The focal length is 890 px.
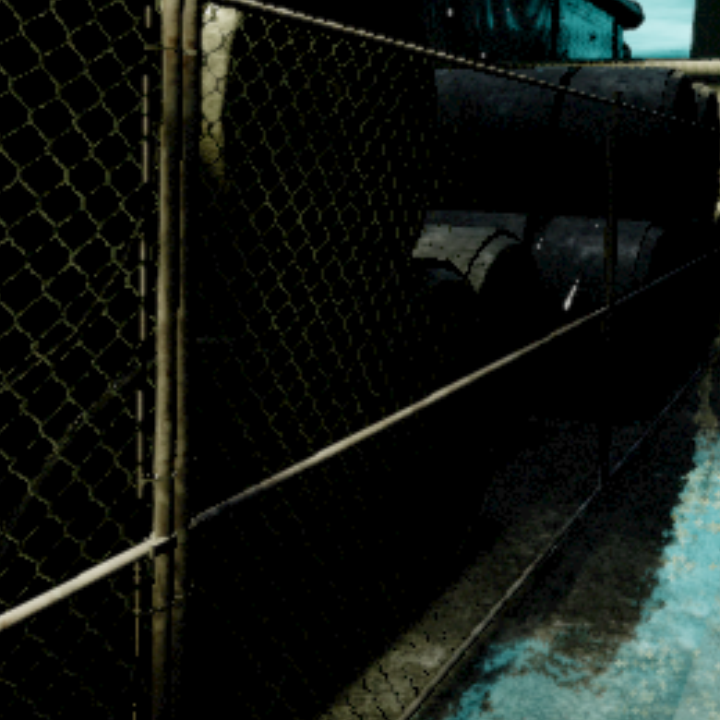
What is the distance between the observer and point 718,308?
44.3 ft

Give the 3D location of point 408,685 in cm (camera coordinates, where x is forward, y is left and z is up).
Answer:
(474, -28, -152)

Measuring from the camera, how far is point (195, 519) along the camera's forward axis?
114 inches

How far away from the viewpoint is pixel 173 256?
260 cm

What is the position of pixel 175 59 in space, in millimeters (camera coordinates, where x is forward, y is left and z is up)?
(2469, 511, 857)

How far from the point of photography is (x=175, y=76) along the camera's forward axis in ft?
8.14

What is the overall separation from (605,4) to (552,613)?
2950 cm

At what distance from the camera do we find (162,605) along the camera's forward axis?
2822 mm

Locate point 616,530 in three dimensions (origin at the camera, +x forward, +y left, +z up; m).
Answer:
(6.40, -1.83, -1.15)

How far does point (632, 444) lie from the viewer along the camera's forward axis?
322 inches

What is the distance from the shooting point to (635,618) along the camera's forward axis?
5275 millimetres

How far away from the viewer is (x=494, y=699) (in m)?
4.60

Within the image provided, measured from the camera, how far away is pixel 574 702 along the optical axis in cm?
456
